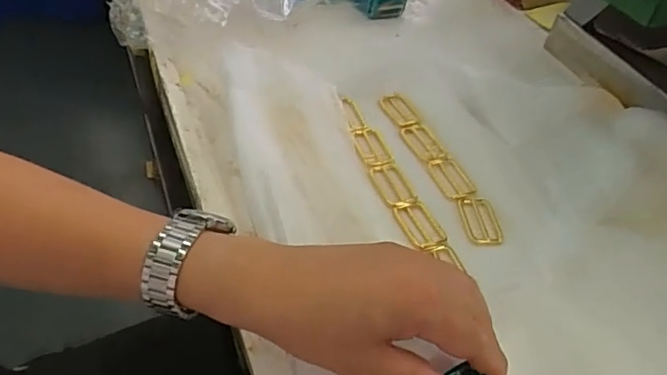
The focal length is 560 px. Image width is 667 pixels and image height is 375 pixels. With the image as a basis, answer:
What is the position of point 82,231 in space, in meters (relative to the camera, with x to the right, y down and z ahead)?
(-0.151, 0.026, 0.335)

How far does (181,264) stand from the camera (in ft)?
1.038

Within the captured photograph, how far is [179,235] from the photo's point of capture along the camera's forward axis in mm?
326

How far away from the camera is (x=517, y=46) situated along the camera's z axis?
69.7 cm

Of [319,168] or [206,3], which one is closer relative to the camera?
[319,168]

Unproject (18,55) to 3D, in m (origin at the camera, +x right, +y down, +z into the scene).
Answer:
(-1.164, -0.487, 2.063)

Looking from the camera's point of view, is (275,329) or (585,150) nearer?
(275,329)

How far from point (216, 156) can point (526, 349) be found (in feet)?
1.012

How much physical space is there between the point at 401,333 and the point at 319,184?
0.663ft

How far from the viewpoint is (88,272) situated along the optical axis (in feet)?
1.125

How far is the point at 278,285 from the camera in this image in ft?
1.023

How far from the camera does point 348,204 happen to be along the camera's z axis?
0.476 meters

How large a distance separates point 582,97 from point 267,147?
301 millimetres

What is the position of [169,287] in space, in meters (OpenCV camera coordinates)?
(-0.094, 0.057, 0.318)

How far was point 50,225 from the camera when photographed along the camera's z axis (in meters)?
0.335

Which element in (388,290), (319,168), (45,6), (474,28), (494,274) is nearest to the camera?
(388,290)

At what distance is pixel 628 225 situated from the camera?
0.491 meters

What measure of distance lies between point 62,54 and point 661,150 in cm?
206.4

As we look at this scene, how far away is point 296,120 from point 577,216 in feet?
0.871

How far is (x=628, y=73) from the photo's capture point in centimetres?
61.7

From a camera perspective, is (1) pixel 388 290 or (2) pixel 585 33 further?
(2) pixel 585 33

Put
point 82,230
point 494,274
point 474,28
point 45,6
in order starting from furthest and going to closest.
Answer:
point 45,6 > point 474,28 > point 494,274 > point 82,230

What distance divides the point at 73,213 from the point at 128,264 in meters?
0.044
